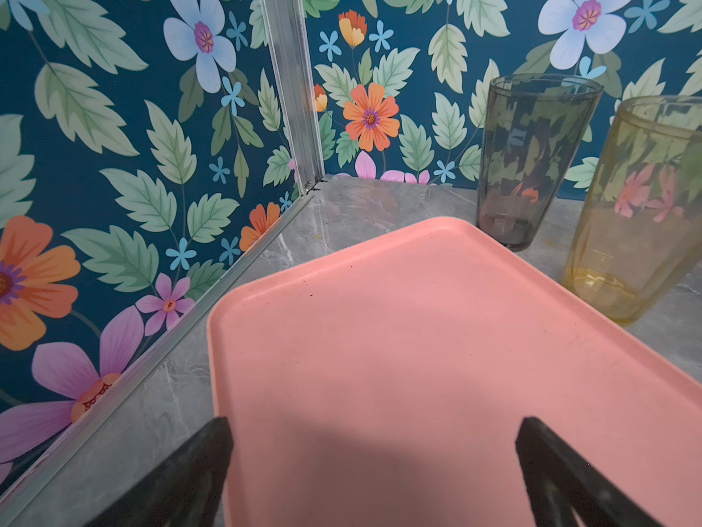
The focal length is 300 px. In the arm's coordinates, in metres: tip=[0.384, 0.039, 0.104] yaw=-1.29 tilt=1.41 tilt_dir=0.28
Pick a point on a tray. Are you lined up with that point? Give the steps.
Tray: pixel (386, 355)
Spot straight below the gripper: below the image
Error right in the image ~ 0.007 m
Error up in the image ~ 0.097 m
Image right, in the arm's axes = (cos(yaw), sin(yaw)) = (cos(-1.29), sin(-1.29)) = (0.277, -0.961)
Image up, in the arm's axes = (-sin(yaw), cos(yaw)) = (0.961, 0.277)
Move = error right * image right + error up * image up = 0.007 * (0.277, -0.961) + 0.097 * (0.961, 0.277) = (0.095, 0.020) m
Target = tip + move = (0.384, 0.039) + (0.095, 0.020) = (0.479, 0.059) m
Distance to move = sqrt(0.095**2 + 0.020**2) = 0.097 m
Lined up (within 0.02 m)? 0.097 >= 0.02, so no
